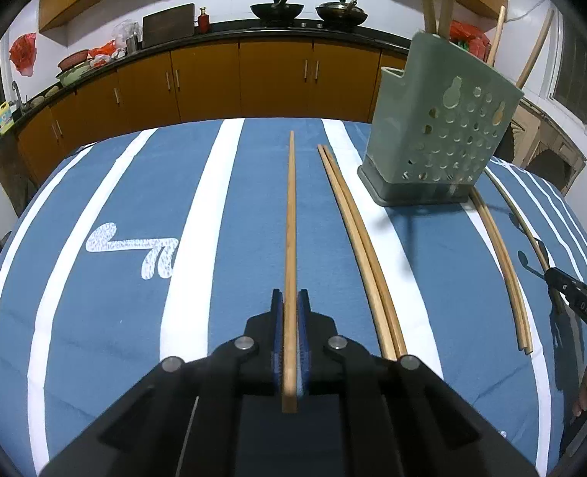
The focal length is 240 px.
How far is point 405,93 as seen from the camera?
4.74 inches

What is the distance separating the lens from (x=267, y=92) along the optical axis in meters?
1.10

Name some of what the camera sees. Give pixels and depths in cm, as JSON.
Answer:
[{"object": "green perforated utensil holder", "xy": [436, 136], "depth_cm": 13.7}, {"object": "long wooden chopstick", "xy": [291, 220], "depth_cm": 16.4}]

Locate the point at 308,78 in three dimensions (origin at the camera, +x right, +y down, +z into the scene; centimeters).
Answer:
(8.1, -85.6, 105.0)

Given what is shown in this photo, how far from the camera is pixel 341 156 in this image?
0.23 metres

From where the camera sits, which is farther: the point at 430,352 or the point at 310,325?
the point at 430,352

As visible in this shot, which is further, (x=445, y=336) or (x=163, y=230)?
(x=163, y=230)

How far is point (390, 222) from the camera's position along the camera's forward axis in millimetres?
175

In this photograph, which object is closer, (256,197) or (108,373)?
(108,373)

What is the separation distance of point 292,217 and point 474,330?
0.510 ft

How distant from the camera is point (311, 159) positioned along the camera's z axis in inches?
8.83

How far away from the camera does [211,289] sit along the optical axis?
0.13 m

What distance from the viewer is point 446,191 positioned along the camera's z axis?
188 mm

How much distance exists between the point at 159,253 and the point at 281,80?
1.24 m

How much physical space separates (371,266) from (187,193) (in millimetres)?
156

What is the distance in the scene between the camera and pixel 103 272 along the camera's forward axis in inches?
5.05

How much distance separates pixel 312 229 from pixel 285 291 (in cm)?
5.4

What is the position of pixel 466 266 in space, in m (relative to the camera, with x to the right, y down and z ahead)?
(0.139, 0.022, 0.151)
